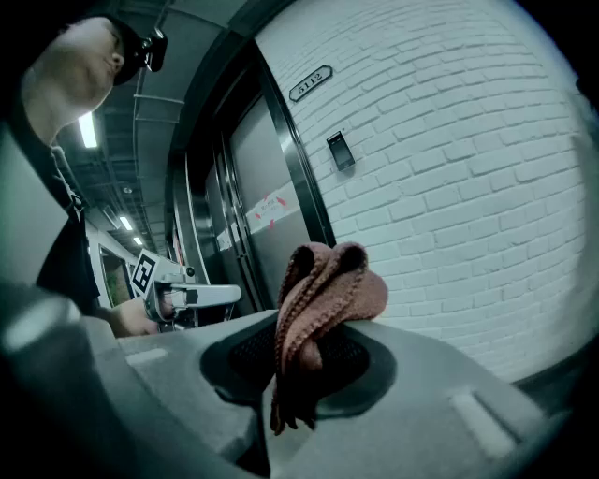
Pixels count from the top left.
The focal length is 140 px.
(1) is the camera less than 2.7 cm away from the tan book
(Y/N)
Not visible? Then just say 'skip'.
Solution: skip
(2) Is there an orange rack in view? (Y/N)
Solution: N
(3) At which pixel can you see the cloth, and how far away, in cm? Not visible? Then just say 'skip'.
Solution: (321, 310), 6.7 cm
